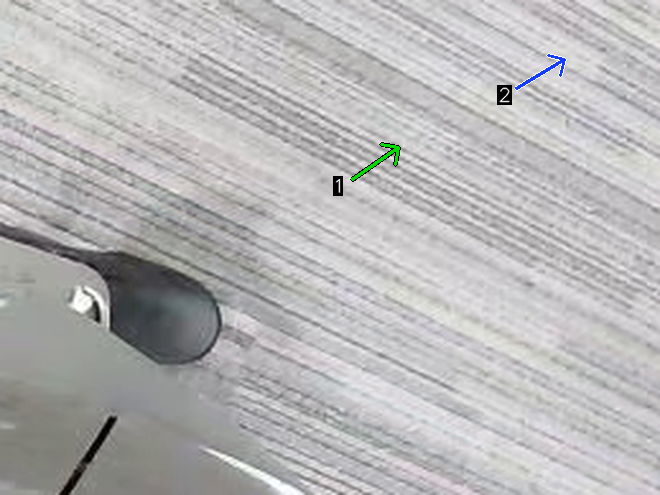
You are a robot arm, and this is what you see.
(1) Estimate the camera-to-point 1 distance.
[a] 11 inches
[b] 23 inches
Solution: [b] 23 inches
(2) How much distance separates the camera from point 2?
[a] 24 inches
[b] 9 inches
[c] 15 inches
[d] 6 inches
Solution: [a] 24 inches
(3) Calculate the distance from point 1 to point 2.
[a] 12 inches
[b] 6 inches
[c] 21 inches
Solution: [b] 6 inches
